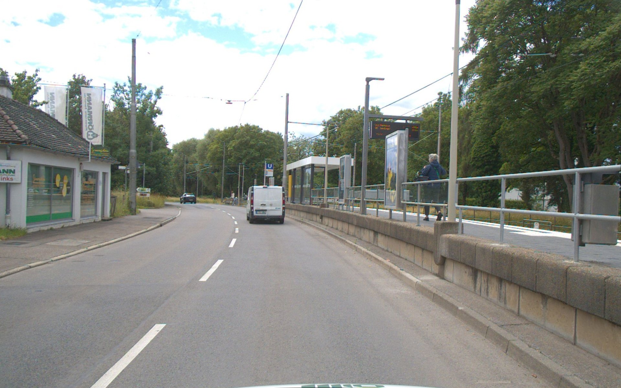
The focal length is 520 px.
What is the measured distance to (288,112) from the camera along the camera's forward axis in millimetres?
43367

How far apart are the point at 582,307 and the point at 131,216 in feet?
93.9

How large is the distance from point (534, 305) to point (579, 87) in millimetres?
20832

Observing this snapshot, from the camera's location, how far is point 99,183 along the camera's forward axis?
2343 centimetres

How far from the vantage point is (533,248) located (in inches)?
260

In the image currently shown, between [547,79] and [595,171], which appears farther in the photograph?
[547,79]

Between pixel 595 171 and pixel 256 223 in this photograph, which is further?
pixel 256 223

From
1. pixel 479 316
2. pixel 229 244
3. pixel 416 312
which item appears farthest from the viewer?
pixel 229 244

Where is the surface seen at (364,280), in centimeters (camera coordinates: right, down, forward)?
(91, 158, 964)

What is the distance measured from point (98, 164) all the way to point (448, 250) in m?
18.7

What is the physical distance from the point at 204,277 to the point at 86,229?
40.6 feet

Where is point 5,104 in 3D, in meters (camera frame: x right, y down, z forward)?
(-11.07, -2.93, 18.66)

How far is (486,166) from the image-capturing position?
42.0 m

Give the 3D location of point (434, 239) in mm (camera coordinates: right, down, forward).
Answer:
(2128, 821, 9335)

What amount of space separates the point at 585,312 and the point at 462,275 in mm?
3415

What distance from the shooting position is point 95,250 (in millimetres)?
14101

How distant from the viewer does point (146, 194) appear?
46803 millimetres

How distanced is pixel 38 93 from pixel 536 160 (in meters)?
32.6

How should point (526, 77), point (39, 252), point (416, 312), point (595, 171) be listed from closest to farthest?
point (595, 171) < point (416, 312) < point (39, 252) < point (526, 77)

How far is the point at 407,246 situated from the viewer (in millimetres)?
11616

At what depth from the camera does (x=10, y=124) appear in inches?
636

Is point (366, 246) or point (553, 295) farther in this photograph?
point (366, 246)

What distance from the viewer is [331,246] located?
1617 cm
